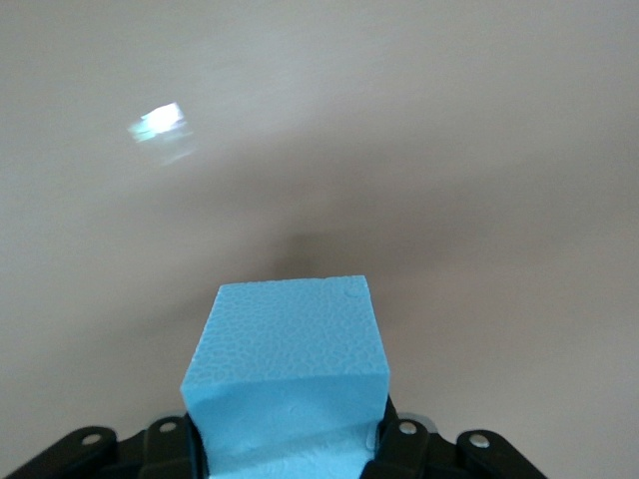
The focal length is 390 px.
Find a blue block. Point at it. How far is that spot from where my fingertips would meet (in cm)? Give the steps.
Where the fingertips would meet: at (298, 390), depth ≈ 16.4 cm
Blue block: at (285, 386), depth ≈ 11.2 cm
Forward = object depth − fingertip depth = 11.2 − 16.4 = -5.2 cm
Right of the fingertips ≈ -0.1 cm
Down from the fingertips ≈ -2.1 cm
Straight-line distance = √(forward² + right² + down²) = √((-5.2)² + (-0.1)² + (-2.1)²) = 5.6 cm
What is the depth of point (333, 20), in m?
0.221
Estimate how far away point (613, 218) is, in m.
0.276
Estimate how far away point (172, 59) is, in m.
0.219
